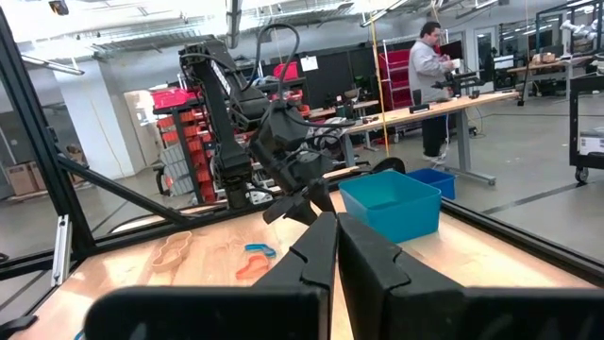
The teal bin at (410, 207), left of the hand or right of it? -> The answer is right.
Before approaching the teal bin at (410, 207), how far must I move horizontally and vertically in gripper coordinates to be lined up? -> Shift 15.6 cm right and 16.5 cm down.
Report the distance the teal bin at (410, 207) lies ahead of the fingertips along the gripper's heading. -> 33.4 cm.
